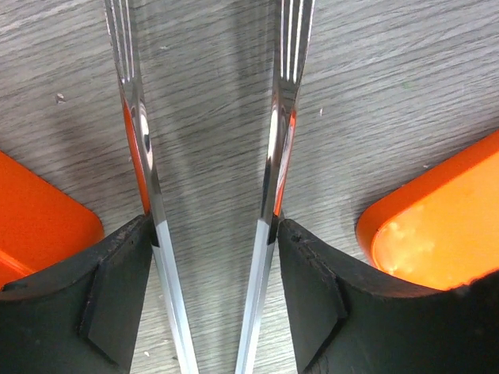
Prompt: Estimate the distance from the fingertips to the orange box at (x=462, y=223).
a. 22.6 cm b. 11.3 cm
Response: b. 11.3 cm

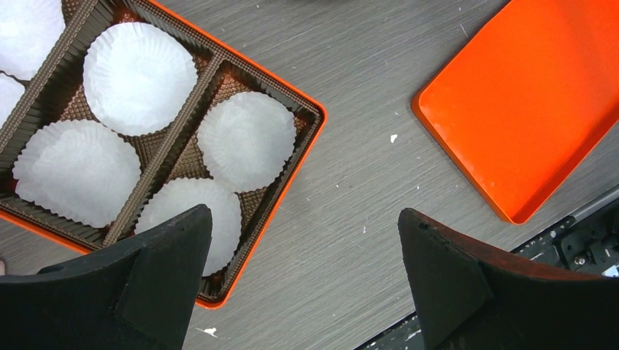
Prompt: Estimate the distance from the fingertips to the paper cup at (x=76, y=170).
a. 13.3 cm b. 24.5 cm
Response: b. 24.5 cm

